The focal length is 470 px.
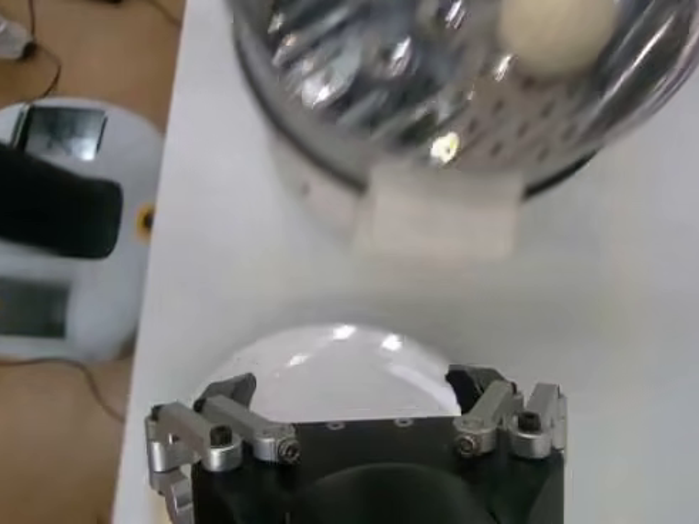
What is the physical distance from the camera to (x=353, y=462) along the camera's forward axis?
0.143 metres

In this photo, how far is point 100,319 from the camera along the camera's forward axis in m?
0.899

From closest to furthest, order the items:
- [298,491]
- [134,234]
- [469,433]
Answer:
[298,491] → [469,433] → [134,234]

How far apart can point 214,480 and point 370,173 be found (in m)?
0.184

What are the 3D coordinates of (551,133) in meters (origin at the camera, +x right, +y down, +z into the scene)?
(0.137, -0.088, 0.326)

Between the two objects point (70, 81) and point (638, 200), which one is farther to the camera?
point (70, 81)

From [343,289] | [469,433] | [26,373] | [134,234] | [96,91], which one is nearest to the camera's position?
[469,433]

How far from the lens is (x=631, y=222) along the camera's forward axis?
1.626 feet

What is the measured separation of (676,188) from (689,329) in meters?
0.148

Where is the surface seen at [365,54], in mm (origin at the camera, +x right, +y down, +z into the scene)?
(10, -145, 331)

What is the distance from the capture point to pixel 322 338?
0.419 m

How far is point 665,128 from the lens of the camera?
0.520m

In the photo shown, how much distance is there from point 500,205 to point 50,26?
1508mm

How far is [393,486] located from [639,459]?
42.6 centimetres

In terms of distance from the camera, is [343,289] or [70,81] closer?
[343,289]

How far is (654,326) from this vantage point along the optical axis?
47.4 centimetres

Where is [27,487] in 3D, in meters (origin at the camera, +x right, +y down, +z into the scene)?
(-0.742, 0.519, 1.026)

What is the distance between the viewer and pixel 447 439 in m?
0.155

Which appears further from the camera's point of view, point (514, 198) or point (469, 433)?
point (514, 198)

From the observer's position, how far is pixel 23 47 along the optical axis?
1225 millimetres

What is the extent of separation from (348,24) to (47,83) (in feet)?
4.150

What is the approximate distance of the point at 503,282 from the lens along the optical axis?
0.470 m

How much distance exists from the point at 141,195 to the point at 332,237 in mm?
665
